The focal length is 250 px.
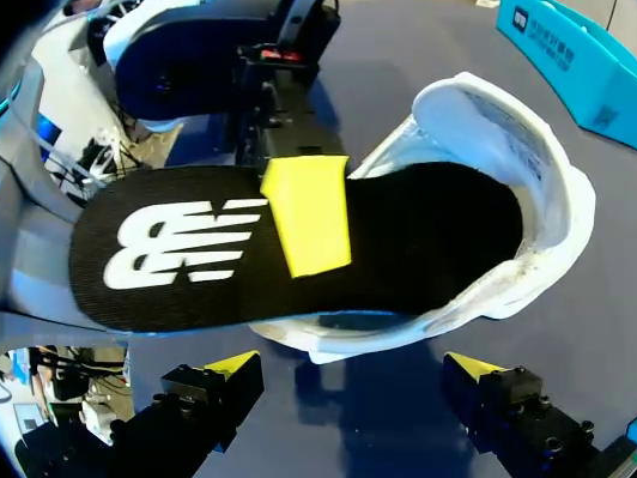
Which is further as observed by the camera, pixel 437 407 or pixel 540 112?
pixel 540 112

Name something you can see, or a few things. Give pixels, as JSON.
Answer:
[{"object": "teal shoebox", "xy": [588, 53]}]

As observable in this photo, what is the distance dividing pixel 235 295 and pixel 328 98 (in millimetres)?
299

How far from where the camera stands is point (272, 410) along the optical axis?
0.180m

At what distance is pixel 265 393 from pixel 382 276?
0.555ft

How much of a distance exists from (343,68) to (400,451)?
18.25 inches

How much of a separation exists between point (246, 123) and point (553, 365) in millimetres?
286

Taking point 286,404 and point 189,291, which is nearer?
point 189,291

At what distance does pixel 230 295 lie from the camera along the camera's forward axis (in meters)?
0.076

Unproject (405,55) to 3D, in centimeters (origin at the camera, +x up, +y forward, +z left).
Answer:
(29.3, 30.2, -12.1)

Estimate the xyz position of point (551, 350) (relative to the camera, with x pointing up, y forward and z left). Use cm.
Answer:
(-9.0, 12.7, -19.4)

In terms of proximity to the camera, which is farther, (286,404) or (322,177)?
(286,404)

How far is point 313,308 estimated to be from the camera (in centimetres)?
8.4

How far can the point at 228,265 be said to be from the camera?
0.077 metres

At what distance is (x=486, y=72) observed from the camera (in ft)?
0.833

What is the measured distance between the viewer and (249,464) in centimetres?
16.4

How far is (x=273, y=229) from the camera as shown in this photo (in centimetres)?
8.5

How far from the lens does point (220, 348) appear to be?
214 millimetres
